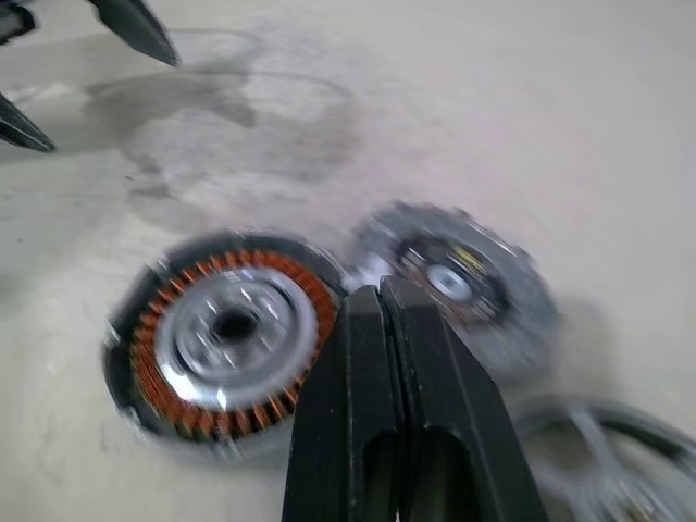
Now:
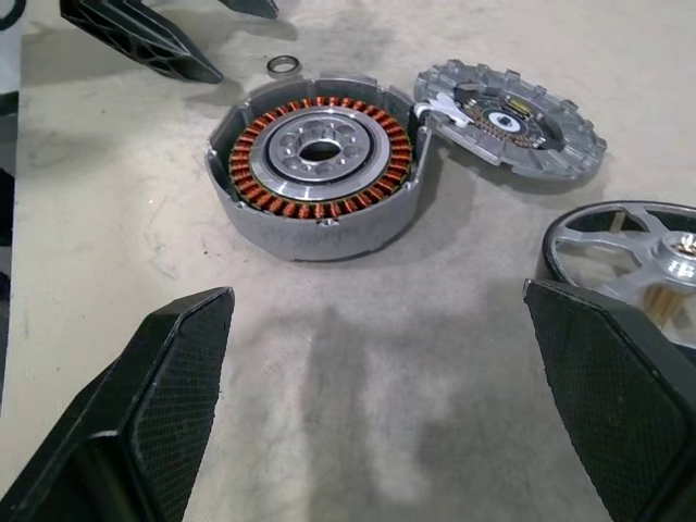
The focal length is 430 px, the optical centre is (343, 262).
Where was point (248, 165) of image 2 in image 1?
[152, 350]
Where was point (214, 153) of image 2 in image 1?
[114, 333]
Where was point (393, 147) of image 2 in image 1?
[318, 324]
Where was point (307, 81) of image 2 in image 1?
[233, 234]
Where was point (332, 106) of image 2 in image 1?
[255, 263]
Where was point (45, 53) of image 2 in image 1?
out of view
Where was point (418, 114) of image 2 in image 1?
[343, 286]
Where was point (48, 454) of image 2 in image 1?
on the gripper
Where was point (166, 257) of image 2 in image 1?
[57, 450]
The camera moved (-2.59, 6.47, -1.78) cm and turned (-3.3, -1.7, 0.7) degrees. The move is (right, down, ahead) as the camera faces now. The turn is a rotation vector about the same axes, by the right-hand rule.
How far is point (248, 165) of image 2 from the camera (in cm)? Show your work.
In image 1: (152, 350)
Lens distortion: small
With the camera's turn undone = (152, 350) rotated by (3.3, 1.7, -0.7) degrees = (170, 326)
Shift in y = 326 - 165 = 161 px
Pixels from centre = 326 - 262 = 64 px
Depth = (focal length * move down - pixels from centre * move ahead) / shift = (430 * 6.47 - 64 * (-1.78)) / 161 = (2782.1 - (-113.92)) / 161 = 2896.02 / 161 = 18.0 cm
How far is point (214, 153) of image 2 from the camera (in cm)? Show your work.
In image 1: (114, 333)
Lens distortion: small
With the camera's turn undone = (114, 333) rotated by (3.3, 1.7, -0.7) degrees = (133, 310)
Shift in y = 310 - 153 = 157 px
Pixels from centre = 310 - 262 = 48 px
Depth = (focal length * move down - pixels from centre * move ahead) / shift = (430 * 6.47 - 48 * (-1.78)) / 157 = (2782.1 - (-85.44)) / 157 = 2867.54 / 157 = 18.3 cm
